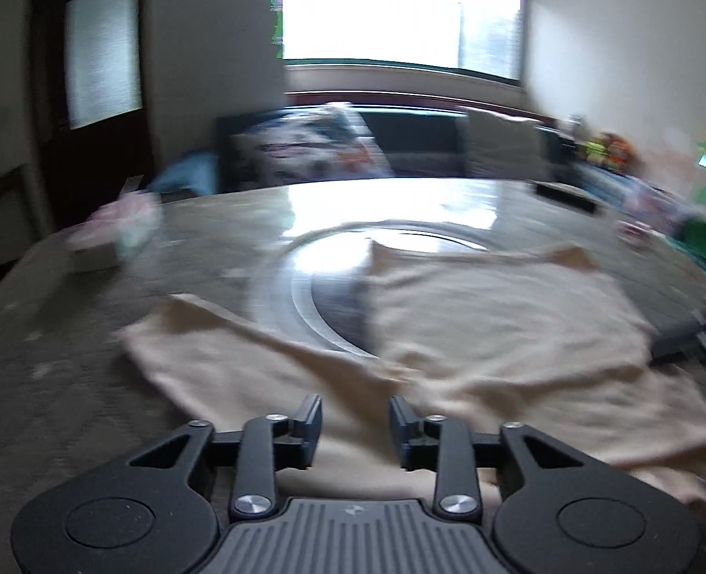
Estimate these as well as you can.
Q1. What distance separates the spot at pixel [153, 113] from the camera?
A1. ~153.5cm.

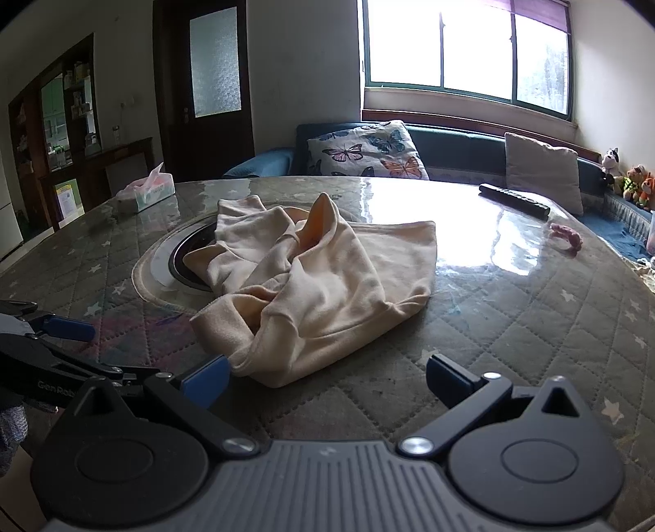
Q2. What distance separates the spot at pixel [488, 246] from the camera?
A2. ~36.0cm.

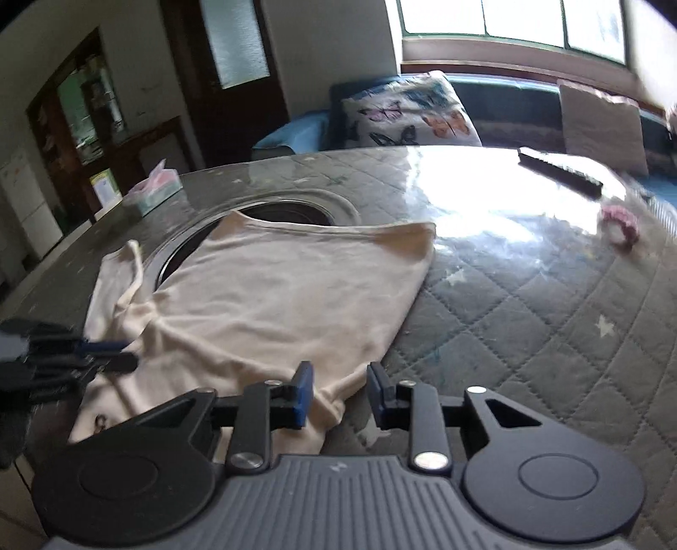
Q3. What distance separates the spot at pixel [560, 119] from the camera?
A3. ~123.8cm.

